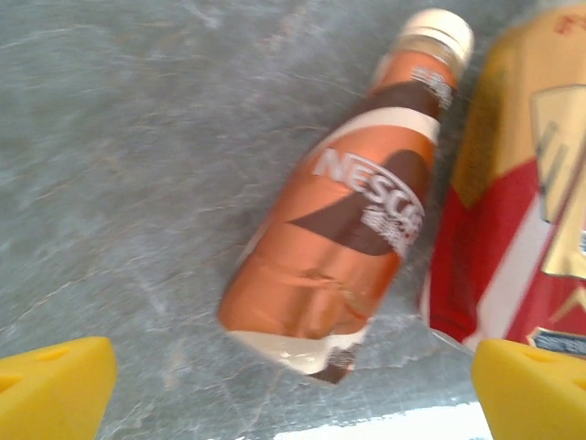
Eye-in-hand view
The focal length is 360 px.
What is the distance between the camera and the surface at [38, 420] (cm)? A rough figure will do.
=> 7cm.
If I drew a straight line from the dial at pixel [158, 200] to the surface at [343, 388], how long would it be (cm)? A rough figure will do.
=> Can't see any dial.
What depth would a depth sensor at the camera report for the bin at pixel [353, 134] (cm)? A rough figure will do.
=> Bin not found.
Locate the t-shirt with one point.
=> No t-shirt visible.
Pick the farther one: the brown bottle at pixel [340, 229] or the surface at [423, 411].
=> The surface at [423, 411].
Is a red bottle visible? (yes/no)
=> Yes.
